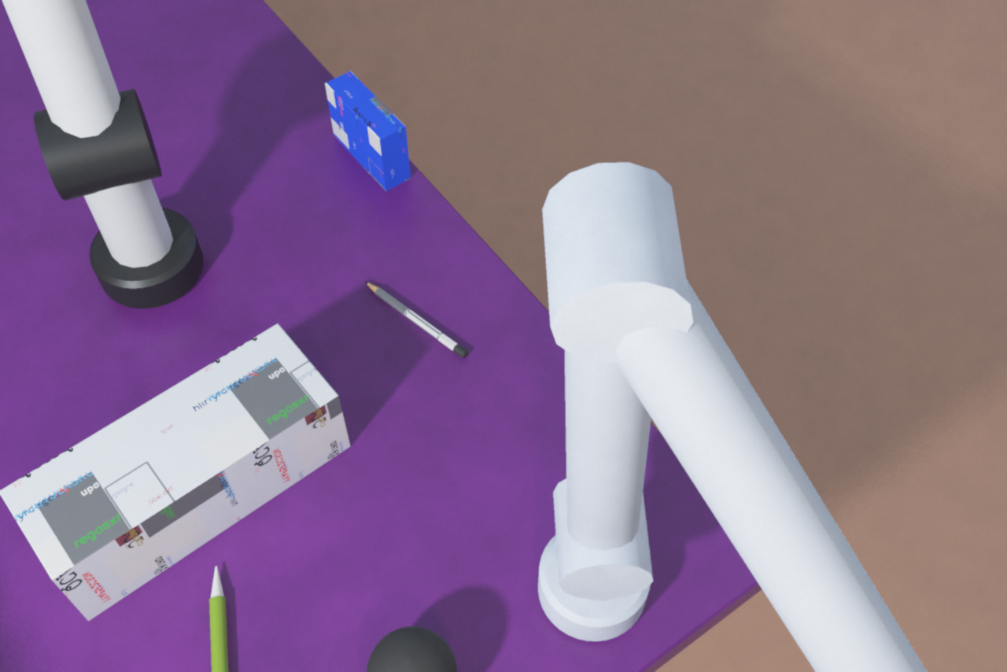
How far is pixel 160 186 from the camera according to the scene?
952 millimetres

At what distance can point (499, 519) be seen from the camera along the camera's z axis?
2.543 feet

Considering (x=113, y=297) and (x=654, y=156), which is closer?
(x=113, y=297)

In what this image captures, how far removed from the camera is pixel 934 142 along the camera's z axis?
7.067ft

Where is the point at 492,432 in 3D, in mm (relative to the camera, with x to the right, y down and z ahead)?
(-8, 72, 815)

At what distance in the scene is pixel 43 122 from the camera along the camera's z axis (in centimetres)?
74.9

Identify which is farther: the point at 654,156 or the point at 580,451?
the point at 654,156

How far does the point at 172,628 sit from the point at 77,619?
6.5 centimetres

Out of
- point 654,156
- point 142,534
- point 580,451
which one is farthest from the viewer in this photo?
point 654,156

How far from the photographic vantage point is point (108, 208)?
79.9 cm

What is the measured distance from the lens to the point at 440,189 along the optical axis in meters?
2.082

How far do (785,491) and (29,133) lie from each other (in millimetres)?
800

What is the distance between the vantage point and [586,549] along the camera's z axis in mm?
640

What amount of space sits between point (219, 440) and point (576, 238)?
38.5 cm

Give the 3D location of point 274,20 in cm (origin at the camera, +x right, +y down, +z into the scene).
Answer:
(-22.5, -30.9, 107.4)

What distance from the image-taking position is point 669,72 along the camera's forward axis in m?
2.266

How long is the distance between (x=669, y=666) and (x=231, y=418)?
1022 millimetres
